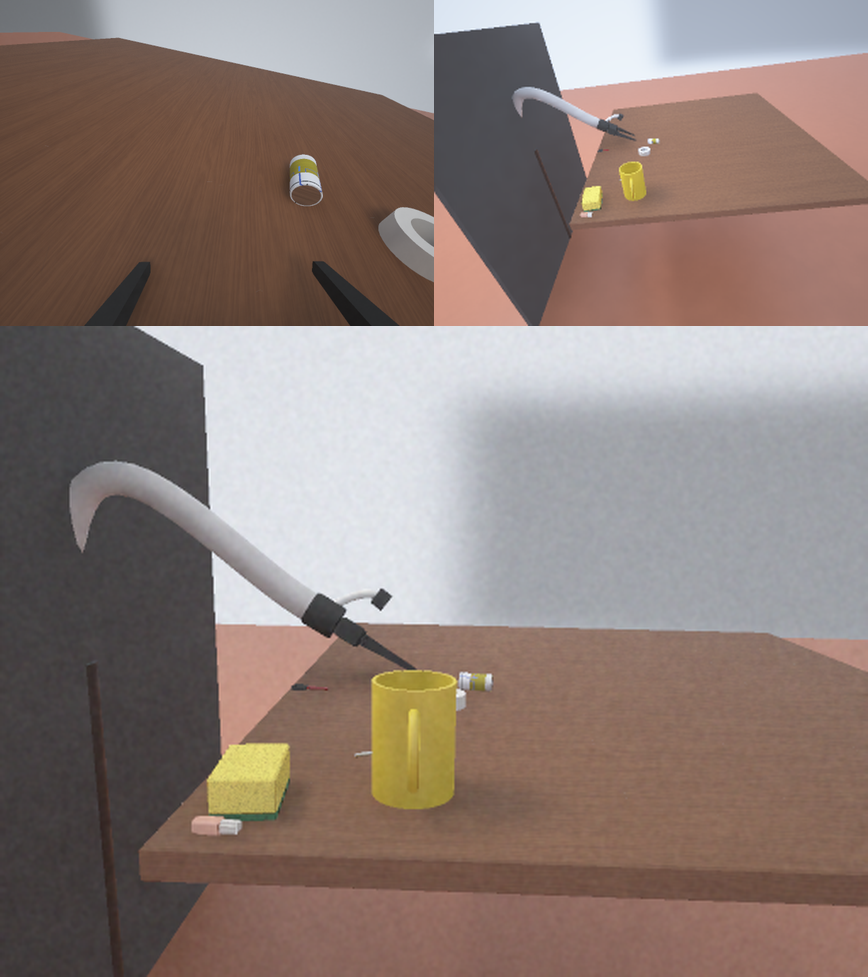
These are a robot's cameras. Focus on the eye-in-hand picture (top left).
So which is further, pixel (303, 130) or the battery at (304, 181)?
Pixel (303, 130).
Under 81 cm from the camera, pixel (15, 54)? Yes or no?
Yes.
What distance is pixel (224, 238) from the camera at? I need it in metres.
0.129 m.
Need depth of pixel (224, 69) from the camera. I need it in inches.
24.3 in.
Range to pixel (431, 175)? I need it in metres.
0.259 m.
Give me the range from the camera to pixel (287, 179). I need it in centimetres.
19.5 cm.
